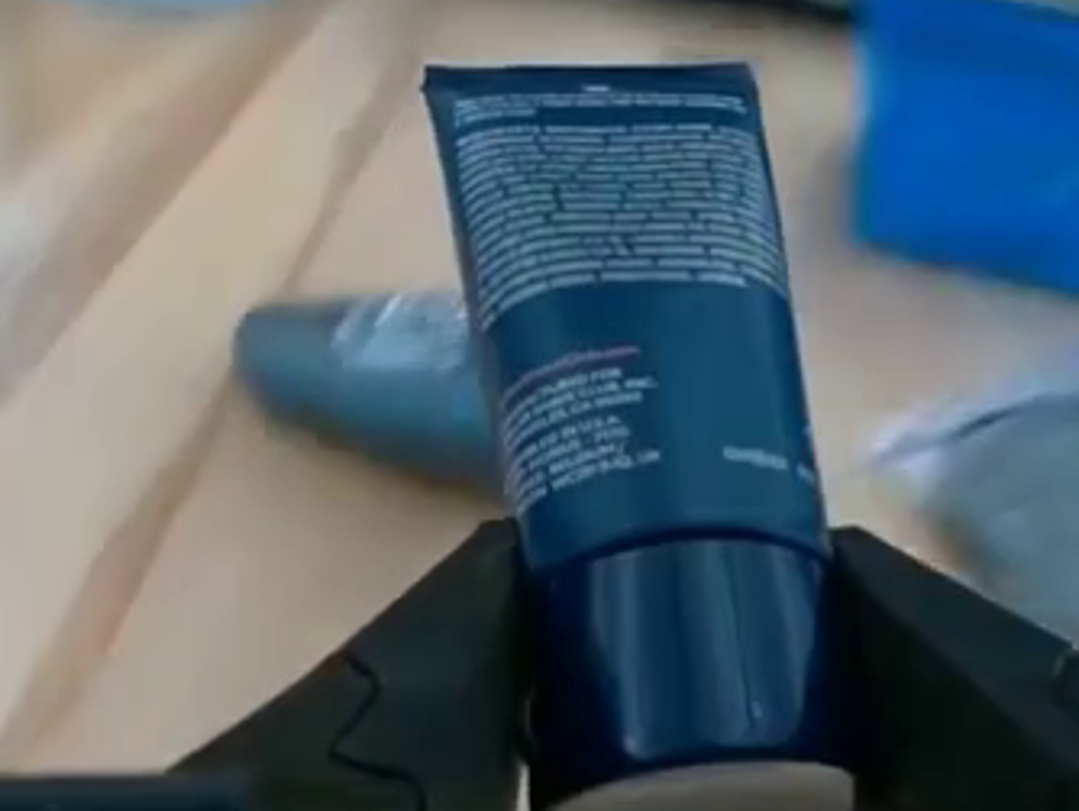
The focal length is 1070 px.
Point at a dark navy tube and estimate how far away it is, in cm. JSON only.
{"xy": [621, 282], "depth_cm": 9.9}
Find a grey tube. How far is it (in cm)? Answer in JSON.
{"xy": [369, 379], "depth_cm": 20.7}
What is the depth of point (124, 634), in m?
0.18
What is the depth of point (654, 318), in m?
0.10
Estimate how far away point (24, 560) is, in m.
0.19
